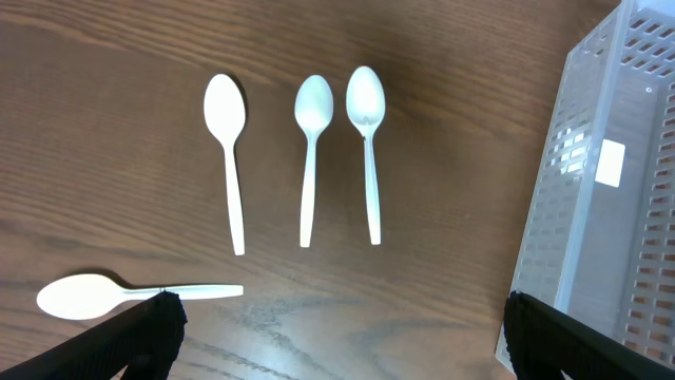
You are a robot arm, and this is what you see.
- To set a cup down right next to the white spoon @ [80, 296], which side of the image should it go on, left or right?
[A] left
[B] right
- A
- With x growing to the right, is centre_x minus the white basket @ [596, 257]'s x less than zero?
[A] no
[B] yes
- B
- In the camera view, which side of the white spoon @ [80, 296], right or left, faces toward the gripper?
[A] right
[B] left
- A
